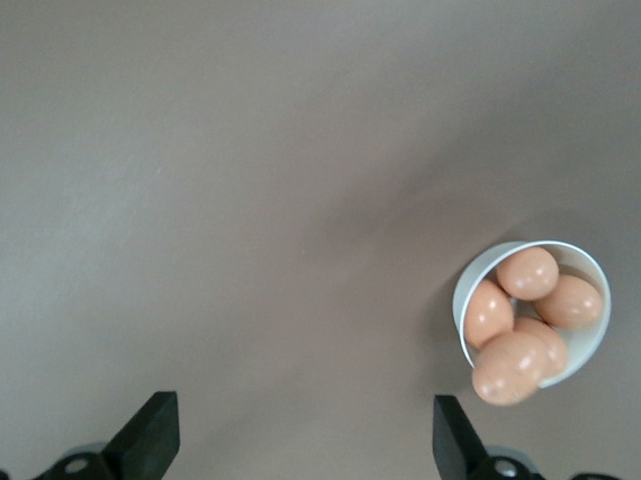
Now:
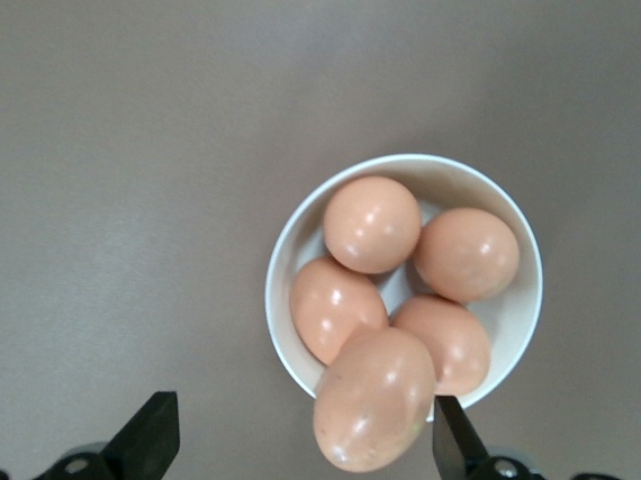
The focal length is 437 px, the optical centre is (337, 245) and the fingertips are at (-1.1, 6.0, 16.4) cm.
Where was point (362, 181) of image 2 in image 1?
[537, 249]
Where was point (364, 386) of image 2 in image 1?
[509, 361]
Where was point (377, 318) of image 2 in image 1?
[510, 325]
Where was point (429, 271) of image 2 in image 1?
[549, 306]
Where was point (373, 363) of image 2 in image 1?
[517, 350]
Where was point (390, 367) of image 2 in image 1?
[527, 354]
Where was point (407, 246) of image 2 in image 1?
[548, 291]
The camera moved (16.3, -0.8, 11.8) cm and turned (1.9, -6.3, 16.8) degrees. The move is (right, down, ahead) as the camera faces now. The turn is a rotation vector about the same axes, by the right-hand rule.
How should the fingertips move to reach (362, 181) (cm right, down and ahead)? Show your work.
Match in image 1: (537, 249)
Lens distortion: small
Corrected for the turn = (537, 249) rotated by (-1.9, 6.3, -16.8) degrees = (592, 195)
Parallax in x = 592 − 362 = 230 px
Pixels from centre = 592 − 337 = 255 px
Depth = (focal length × move right − pixels from centre × move ahead) ÷ parallax = (437 × 16.3 − 255 × 11.8) ÷ 230 = (7123.1 − 3009) ÷ 230 = 4114.1 ÷ 230 = 17.9 cm
Right of the camera = (x − centre x) × depth ÷ focal length = (362 − 337) × 17.9 ÷ 437 = 1.0 cm
Down from the camera = (y − centre y) × depth ÷ focal length = (181 − 245) × 17.9 ÷ 437 = -2.6 cm
Offset = (right, down, depth) − fingertips = (1.0, -2.6, 17.9) − (-1.1, 6.0, 16.4) = (2.1, -8.6, 1.5) cm
Between the fingers? no
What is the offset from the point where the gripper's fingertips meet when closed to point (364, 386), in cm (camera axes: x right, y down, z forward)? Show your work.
Match in image 1: (509, 361)
Lens distortion: small
Corrected for the turn = (509, 361) rotated by (-1.9, 6.3, -16.8) degrees = (599, 318)
Parallax in x = 599 − 364 = 235 px
Pixels from centre = 599 − 337 = 262 px
Depth = (focal length × move right − pixels from centre × move ahead) ÷ parallax = (437 × 16.3 − 262 × 11.8) ÷ 235 = (7123.1 − 3091.6) ÷ 235 = 4031.5 ÷ 235 = 17.2 cm
Right of the camera = (x − centre x) × depth ÷ focal length = (364 − 337) × 17.2 ÷ 437 = 1.1 cm
Down from the camera = (y − centre y) × depth ÷ focal length = (386 − 245) × 17.2 ÷ 437 = 5.5 cm
Offset = (right, down, depth) − fingertips = (1.1, 5.5, 17.2) − (-1.1, 6.0, 16.4) = (2.2, -0.5, 0.8) cm
Between the fingers? maybe
